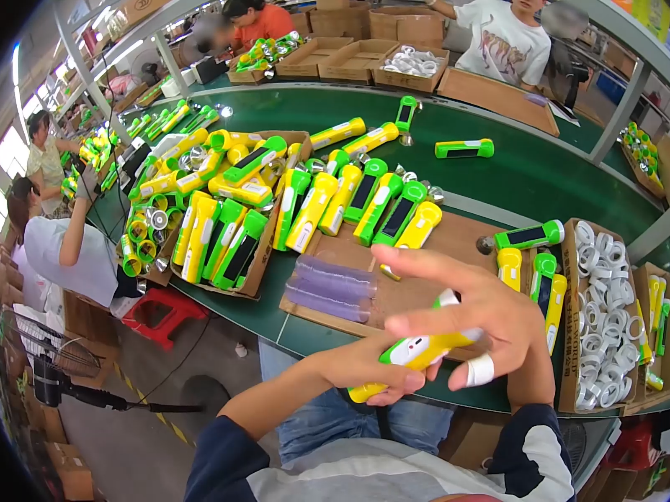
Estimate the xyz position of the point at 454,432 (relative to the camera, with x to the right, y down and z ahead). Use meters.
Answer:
(0.424, 0.683, 0.707)

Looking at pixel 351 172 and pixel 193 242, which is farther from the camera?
pixel 351 172

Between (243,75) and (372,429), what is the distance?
1.35m

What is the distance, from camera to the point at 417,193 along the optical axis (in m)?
0.50

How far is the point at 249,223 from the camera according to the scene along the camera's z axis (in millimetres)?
466

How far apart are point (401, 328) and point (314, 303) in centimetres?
31.4

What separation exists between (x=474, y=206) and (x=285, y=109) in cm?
144.9

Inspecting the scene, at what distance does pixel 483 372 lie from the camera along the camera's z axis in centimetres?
14.9

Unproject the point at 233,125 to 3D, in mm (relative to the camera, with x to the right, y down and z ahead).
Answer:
(-546, -652, 1175)

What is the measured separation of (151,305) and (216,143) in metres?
1.28

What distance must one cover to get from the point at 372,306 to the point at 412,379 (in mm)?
265

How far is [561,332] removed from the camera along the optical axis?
14.27 inches

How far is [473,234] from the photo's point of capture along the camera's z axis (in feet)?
1.58

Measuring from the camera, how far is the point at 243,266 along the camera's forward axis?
47.6 centimetres

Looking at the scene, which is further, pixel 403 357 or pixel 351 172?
pixel 351 172

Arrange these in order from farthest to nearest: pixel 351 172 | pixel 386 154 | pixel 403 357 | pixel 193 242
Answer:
pixel 386 154 → pixel 351 172 → pixel 193 242 → pixel 403 357

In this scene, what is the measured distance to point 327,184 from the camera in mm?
507

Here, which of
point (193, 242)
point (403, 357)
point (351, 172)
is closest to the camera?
point (403, 357)

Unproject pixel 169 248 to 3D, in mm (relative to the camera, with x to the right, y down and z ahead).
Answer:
(-387, -7, 512)

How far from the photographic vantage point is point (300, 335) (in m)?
0.52

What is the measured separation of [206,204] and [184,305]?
2.961ft

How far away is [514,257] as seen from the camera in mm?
414

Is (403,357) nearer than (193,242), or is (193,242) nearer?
(403,357)
